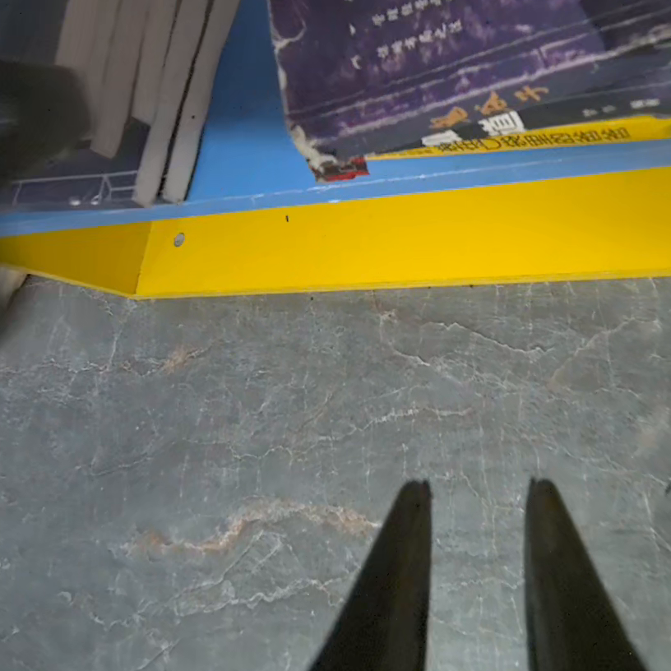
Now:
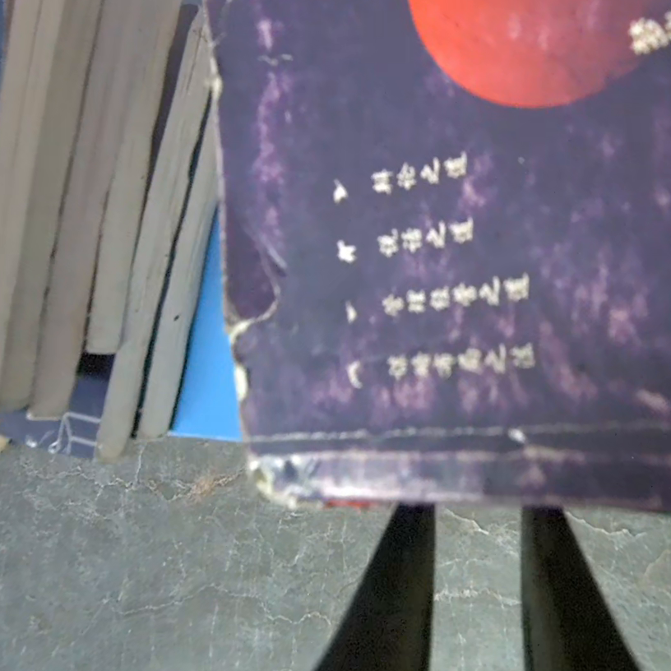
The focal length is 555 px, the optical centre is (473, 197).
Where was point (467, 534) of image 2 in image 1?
[412, 367]
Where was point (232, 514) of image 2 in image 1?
[203, 379]
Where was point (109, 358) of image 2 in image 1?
[146, 128]
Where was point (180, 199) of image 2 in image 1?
[198, 30]
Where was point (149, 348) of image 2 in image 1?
[172, 134]
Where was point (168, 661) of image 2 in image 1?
[140, 506]
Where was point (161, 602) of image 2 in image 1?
[134, 459]
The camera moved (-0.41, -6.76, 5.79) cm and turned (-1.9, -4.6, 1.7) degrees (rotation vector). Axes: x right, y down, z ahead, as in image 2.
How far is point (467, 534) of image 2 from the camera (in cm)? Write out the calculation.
Match in image 1: (412, 367)
Lens distortion: small, but non-square pixels can throw off triangulation
Depth ≈ 25.8 cm
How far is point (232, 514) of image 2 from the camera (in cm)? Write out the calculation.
Match in image 1: (203, 379)
Lens distortion: small, but non-square pixels can throw off triangulation
Depth ≈ 31.7 cm
